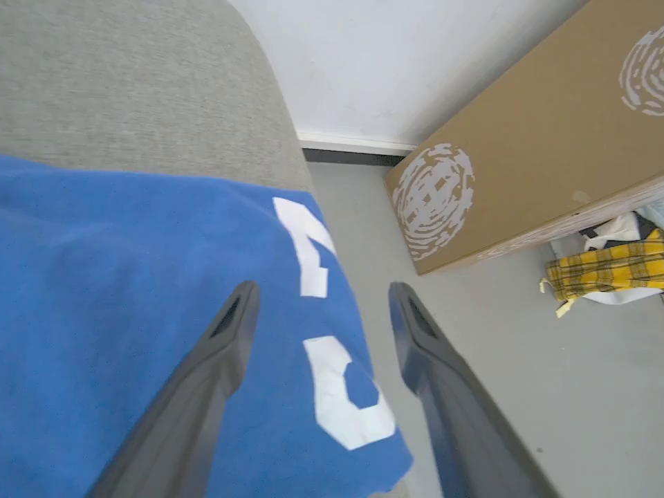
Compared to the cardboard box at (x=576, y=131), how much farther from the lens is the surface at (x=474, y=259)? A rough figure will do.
The surface at (x=474, y=259) is 216 millimetres farther back.
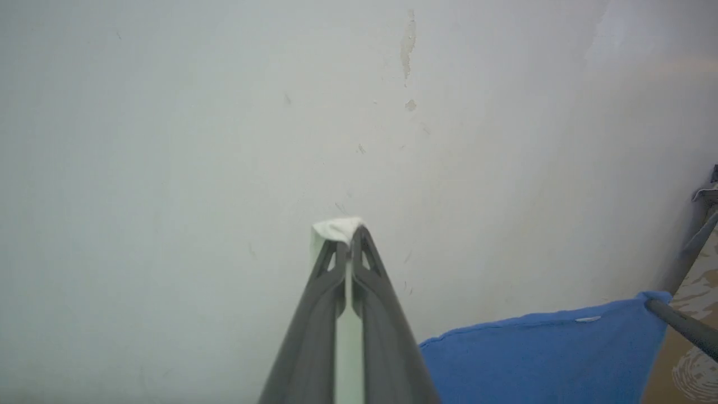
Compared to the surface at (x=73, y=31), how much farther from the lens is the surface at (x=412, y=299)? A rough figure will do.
The surface at (x=412, y=299) is 242 millimetres farther back.
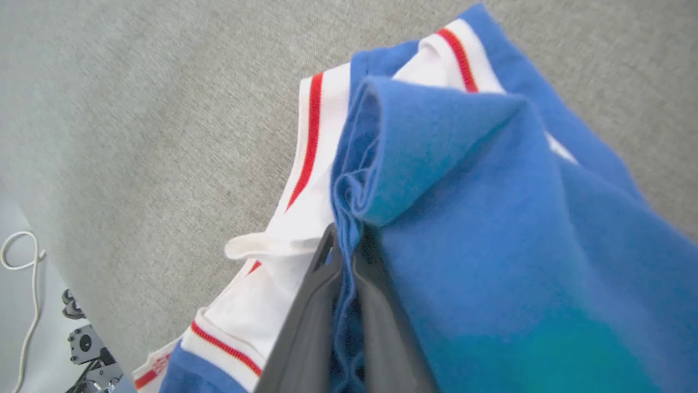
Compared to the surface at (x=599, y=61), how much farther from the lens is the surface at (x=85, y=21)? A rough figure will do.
The surface at (x=85, y=21) is 58 millimetres farther back.
